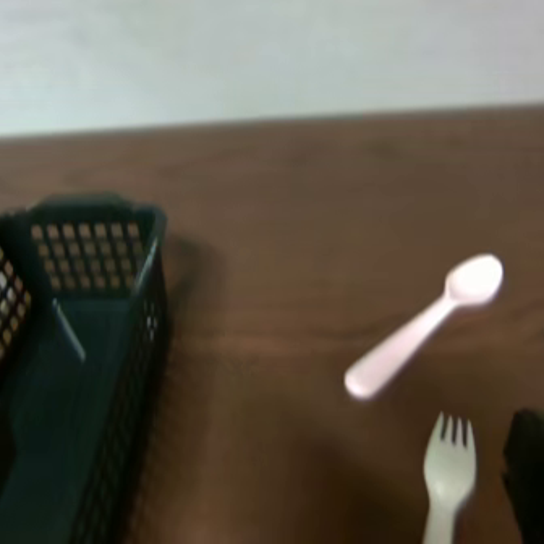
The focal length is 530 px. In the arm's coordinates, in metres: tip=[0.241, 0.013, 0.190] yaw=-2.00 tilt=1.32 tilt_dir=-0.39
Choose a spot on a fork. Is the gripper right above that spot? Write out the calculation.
Fork: at (450, 444)
Going straight down, the gripper lands: below the image
Offset right in the image ≈ 0.084 m
Offset up in the image ≈ 0.113 m
Image right, in the arm's axes = (cos(yaw), sin(yaw)) = (cos(-2.00), sin(-2.00)) = (-0.416, -0.909)
Image up, in the arm's axes = (-sin(yaw), cos(yaw)) = (0.909, -0.416)
Move = offset right × image right + offset up × image up = 0.084 × (-0.416, -0.909) + 0.113 × (0.909, -0.416) = (0.068, -0.123) m
Goal = tip + move = (0.241, 0.013) + (0.068, -0.123) = (0.309, -0.110) m
Length of the move = √(0.068² + (-0.123)²) = 0.141 m
Lined up (within 0.02 m)? 0.141 ≥ 0.02, so no
